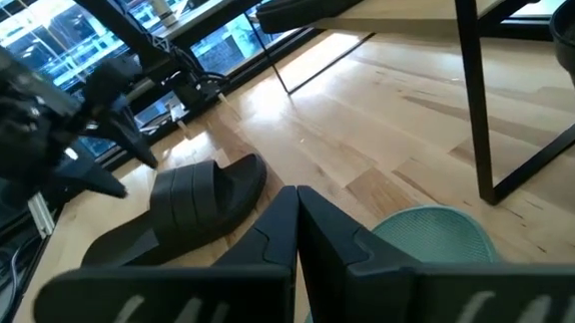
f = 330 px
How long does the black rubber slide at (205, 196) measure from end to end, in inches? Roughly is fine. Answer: Roughly 10 in.
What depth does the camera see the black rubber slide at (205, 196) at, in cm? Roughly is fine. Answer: The black rubber slide at (205, 196) sits about 35 cm away.
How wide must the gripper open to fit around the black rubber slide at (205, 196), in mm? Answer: Just about 93 mm.
